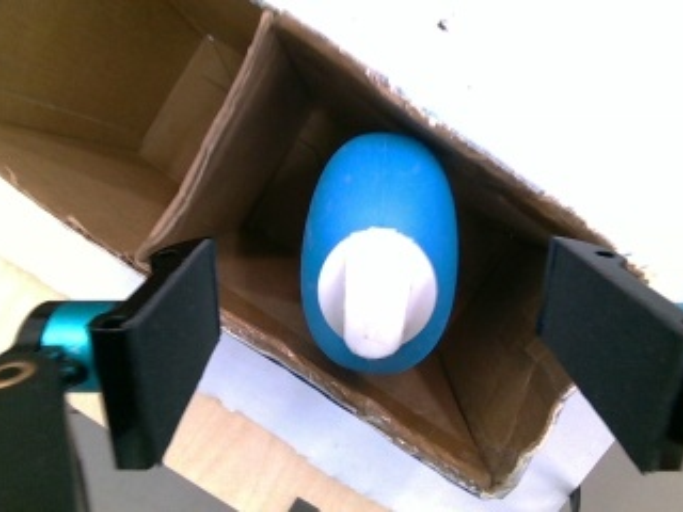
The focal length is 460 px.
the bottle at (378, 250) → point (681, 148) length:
0.277 metres
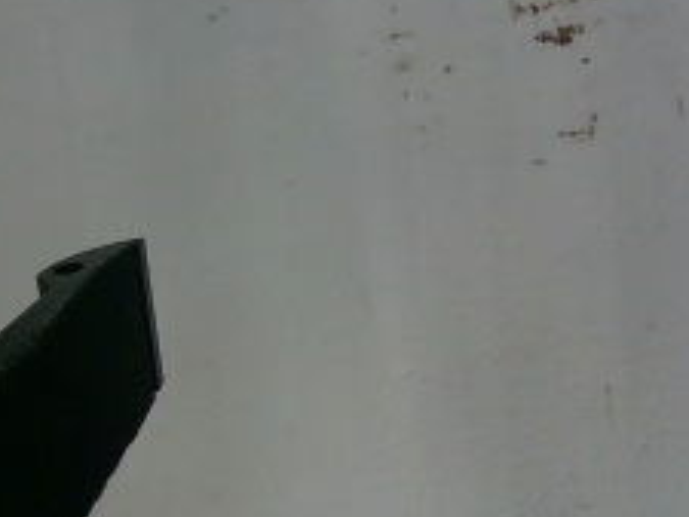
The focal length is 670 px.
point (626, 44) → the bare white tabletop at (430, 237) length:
0.093 metres
